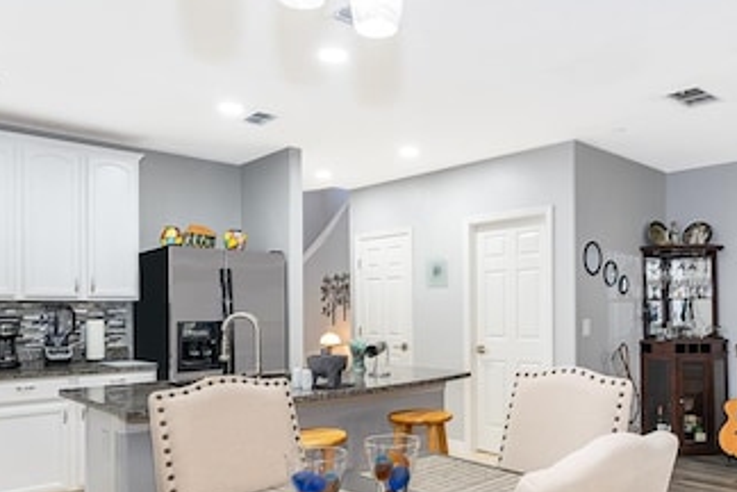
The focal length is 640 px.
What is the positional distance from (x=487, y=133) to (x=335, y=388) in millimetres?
2502

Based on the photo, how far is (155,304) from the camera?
485 centimetres

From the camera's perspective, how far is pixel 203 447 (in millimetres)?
1909

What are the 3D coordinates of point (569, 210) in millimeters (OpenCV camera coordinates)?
(1578, -261, 4928)

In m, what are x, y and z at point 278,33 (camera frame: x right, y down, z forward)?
(-0.41, -0.99, 3.29)

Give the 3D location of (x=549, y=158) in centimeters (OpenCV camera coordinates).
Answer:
(146, -68, 515)

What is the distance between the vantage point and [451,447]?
5.76 meters

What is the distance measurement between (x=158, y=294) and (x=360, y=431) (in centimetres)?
203

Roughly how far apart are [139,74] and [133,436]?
2077mm

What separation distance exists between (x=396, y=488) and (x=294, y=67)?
2711 millimetres

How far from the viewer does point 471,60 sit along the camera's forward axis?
3.51 m

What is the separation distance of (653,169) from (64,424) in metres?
5.29

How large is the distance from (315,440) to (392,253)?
371 cm

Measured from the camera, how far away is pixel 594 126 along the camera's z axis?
15.2 feet

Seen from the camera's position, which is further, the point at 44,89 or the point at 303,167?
the point at 303,167

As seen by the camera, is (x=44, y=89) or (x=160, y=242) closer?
(x=44, y=89)

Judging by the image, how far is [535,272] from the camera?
5203 mm

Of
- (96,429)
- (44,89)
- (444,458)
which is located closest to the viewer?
(444,458)

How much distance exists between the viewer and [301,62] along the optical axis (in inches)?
143

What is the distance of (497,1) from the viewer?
2.88 m

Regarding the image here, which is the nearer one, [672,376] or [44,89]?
[44,89]

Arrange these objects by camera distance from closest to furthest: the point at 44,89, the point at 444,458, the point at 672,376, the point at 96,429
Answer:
the point at 444,458, the point at 96,429, the point at 44,89, the point at 672,376

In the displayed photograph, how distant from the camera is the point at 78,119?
184 inches
